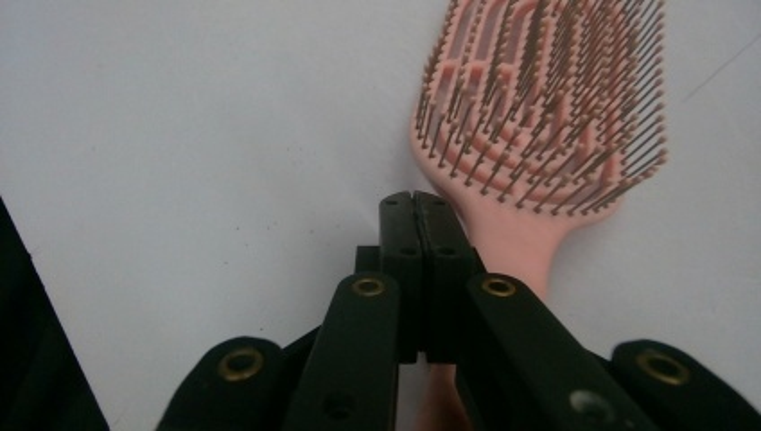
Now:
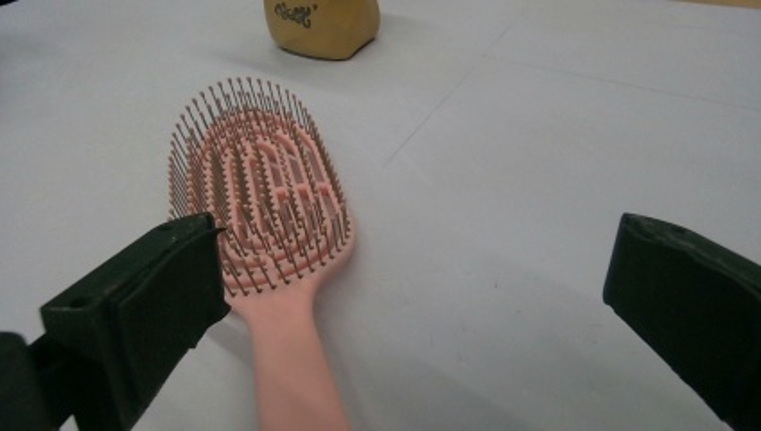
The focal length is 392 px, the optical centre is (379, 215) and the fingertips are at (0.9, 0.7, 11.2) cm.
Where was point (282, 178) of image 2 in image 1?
[571, 78]
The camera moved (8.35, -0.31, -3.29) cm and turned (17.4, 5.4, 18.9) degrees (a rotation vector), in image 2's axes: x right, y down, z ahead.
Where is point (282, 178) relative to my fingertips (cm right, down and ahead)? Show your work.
Match in image 1: (571, 78)
Lens distortion: small
Corrected for the turn = (571, 78) rotated by (-17.4, -5.4, -18.9) degrees = (486, 160)
Shift in x = 486 - 282 = 204 px
Pixels from centre = 486 - 379 = 107 px
Depth = (focal length * move right - pixels from centre * move ahead) / shift = (392 * 8.35 - 107 * (-3.29)) / 204 = (3273.2 - (-352.03)) / 204 = 3625.23 / 204 = 17.8 cm
Right of the camera = (x - centre x) * depth / focal length = (282 - 379) * 17.8 / 392 = -4.4 cm
Down from the camera = (y - centre y) * depth / focal length = (178 - 215) * 17.8 / 392 = -1.7 cm
From the fingertips = (right, down, depth) - fingertips = (-4.4, -1.7, 17.8) - (0.9, 0.7, 11.2) = (-5.3, -2.4, 6.6) cm
If I closed now, would that point be between the fingertips? no
